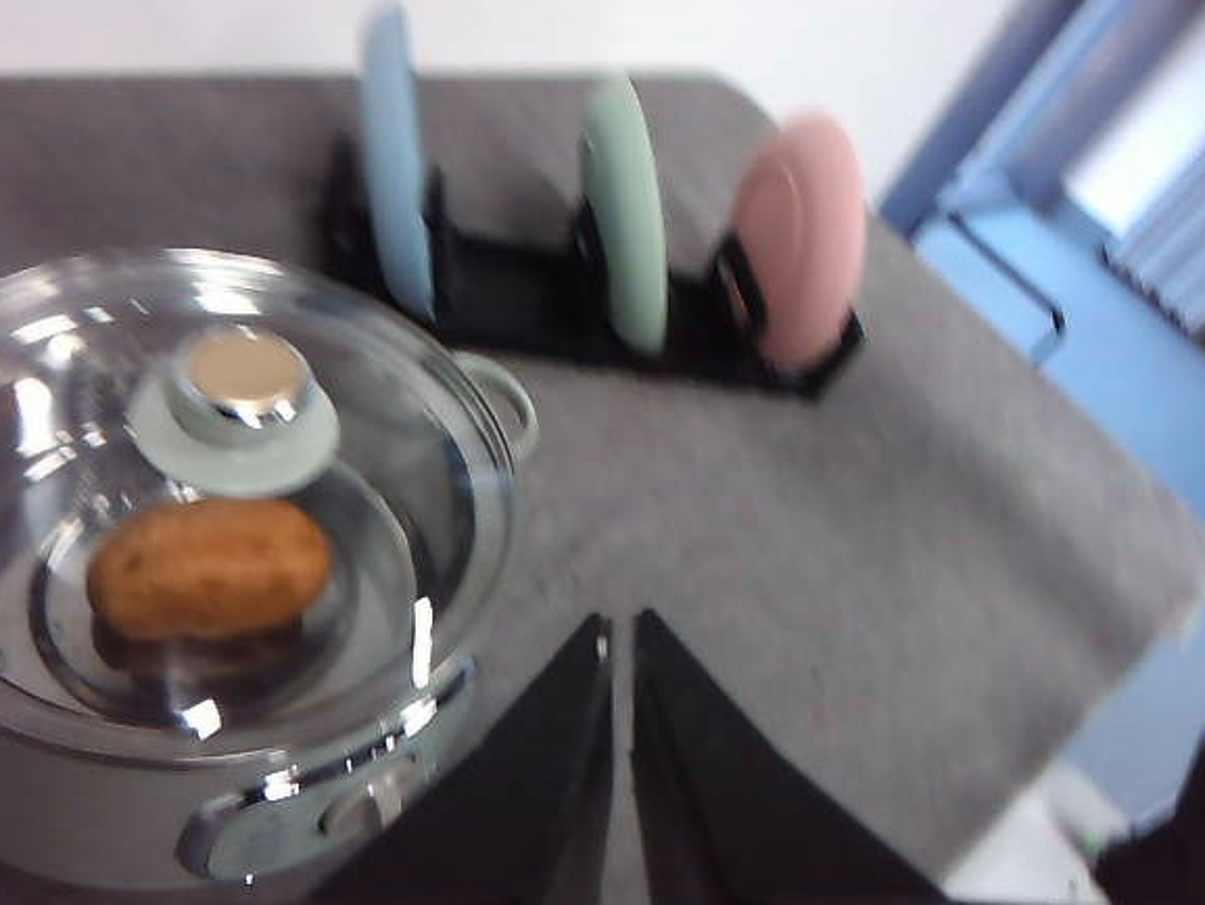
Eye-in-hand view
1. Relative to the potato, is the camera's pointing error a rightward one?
yes
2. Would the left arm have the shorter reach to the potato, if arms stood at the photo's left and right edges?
yes
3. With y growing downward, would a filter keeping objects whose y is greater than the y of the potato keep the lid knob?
no
